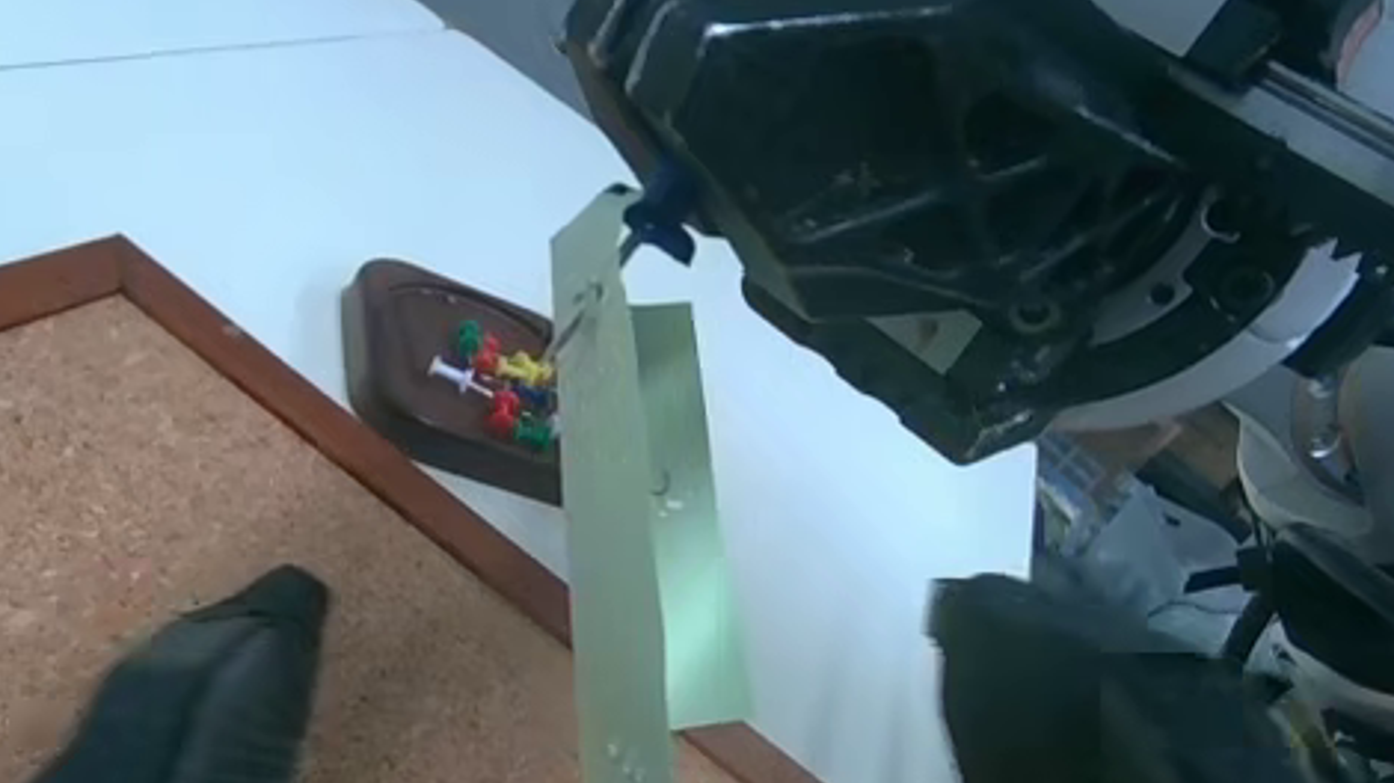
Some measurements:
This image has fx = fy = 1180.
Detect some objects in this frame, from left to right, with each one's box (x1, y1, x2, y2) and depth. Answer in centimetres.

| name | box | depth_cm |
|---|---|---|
| dark brown tray | [341, 261, 561, 504] | 36.1 |
| red push pin | [486, 386, 519, 439] | 34.2 |

